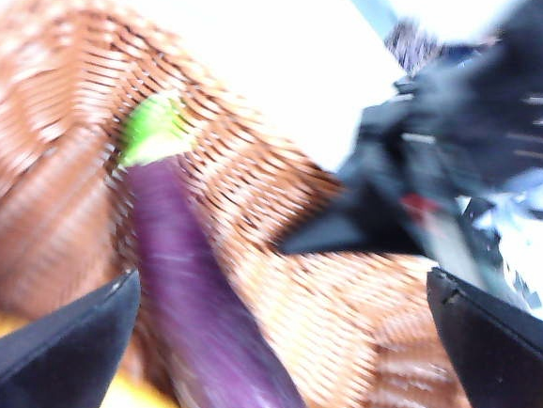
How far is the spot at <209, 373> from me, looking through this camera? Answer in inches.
3.2 inches.
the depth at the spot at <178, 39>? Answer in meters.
0.242 meters.
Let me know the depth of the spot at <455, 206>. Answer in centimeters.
20.7 centimeters.
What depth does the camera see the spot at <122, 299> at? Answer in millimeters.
102 millimeters.
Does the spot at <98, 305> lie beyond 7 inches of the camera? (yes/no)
No.
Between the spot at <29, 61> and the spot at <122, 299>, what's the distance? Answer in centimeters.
17.3 centimeters.
